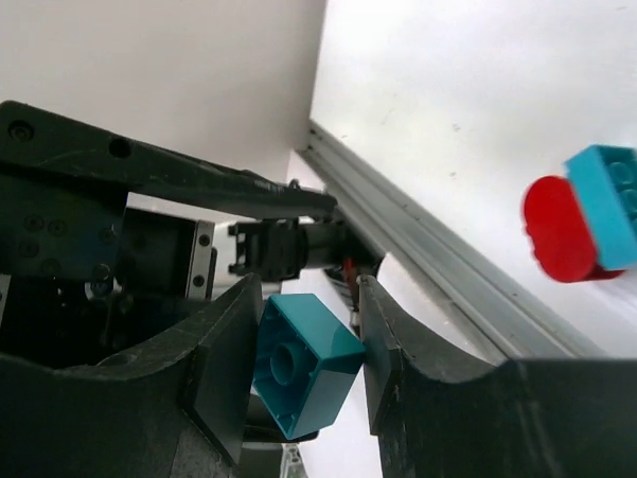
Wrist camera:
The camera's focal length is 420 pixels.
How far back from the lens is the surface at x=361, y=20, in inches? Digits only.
20.5
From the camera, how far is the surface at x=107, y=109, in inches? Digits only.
26.5
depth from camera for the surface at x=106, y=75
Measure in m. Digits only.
0.650
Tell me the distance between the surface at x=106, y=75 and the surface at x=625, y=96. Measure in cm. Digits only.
68.4
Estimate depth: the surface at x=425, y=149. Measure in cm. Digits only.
40.0
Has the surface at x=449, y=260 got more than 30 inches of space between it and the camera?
no
